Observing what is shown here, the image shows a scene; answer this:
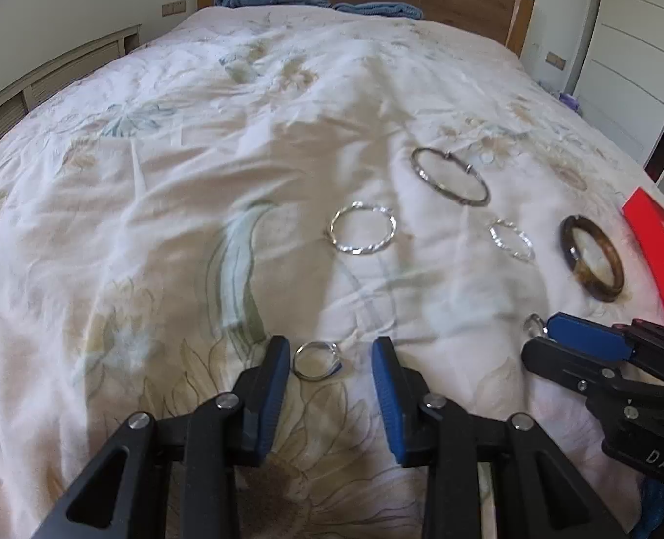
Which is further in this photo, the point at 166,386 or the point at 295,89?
the point at 295,89

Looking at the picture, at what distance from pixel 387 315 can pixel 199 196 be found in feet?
0.361

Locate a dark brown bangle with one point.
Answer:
(592, 257)

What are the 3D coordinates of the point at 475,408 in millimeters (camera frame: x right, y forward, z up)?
(61, 106, -59)

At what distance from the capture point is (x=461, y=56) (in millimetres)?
765

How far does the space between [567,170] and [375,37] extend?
718 mm

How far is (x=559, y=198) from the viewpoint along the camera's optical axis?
0.662 ft

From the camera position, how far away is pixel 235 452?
64mm

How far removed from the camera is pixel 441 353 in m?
0.123

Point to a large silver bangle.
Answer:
[449, 175]

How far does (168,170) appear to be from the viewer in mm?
157

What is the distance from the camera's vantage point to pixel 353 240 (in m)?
0.160

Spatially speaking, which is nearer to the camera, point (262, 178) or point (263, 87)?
point (262, 178)

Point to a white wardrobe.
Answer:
[638,35]

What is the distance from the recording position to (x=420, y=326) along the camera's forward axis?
0.431 feet

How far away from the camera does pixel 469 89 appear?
15.79 inches

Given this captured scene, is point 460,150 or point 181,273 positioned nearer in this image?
point 181,273

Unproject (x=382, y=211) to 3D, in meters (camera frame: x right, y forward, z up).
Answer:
(0.030, 0.176, 0.035)

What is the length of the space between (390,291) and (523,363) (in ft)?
0.257

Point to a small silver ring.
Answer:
(314,361)

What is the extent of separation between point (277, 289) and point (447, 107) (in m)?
0.320
